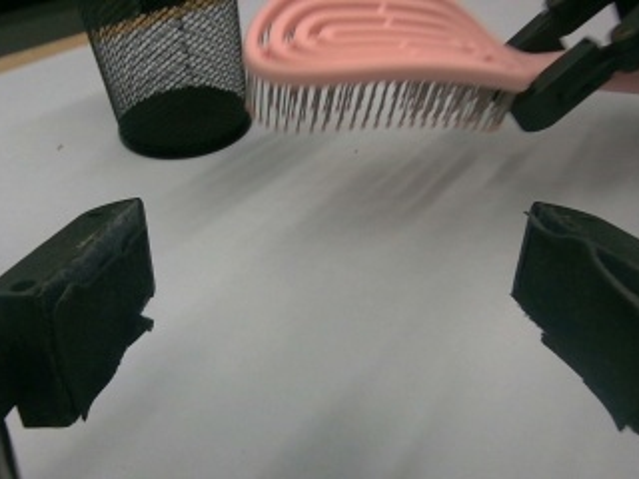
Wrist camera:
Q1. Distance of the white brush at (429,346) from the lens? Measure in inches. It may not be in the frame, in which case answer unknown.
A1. unknown

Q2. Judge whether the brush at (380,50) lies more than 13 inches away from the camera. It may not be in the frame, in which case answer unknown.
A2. no

